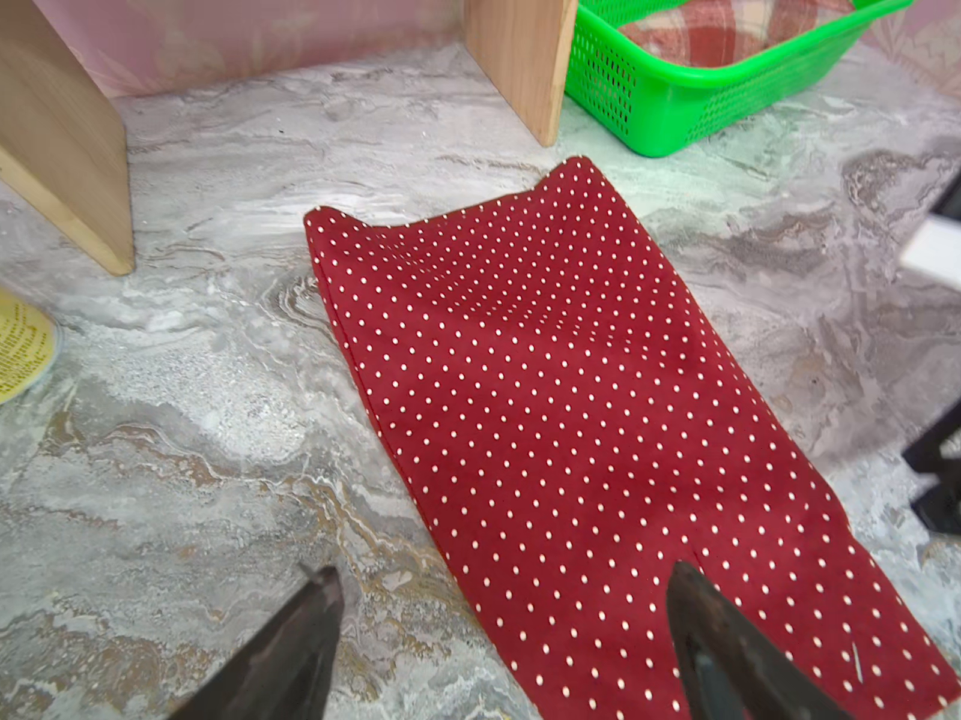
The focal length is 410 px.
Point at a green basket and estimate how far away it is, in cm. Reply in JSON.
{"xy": [661, 103], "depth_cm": 35.6}
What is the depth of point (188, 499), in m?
0.243
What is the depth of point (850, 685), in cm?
20.9
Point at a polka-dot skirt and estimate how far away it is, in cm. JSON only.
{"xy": [589, 446], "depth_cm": 26.5}
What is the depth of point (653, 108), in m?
0.363
